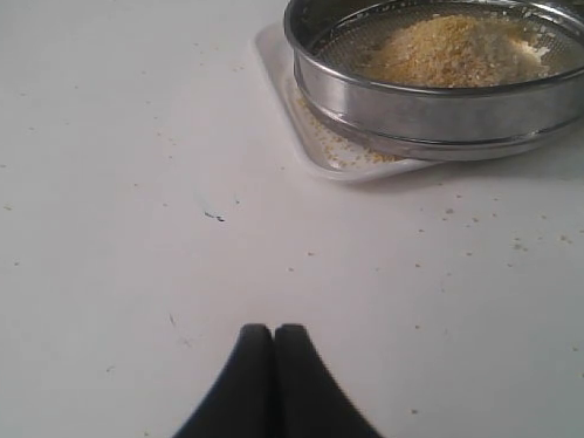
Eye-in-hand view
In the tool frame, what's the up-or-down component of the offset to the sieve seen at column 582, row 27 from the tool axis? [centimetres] up: 5.1
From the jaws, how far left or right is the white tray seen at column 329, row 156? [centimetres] right: 3.8
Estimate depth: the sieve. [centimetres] 38.8
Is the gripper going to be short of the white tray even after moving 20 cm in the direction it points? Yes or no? Yes.
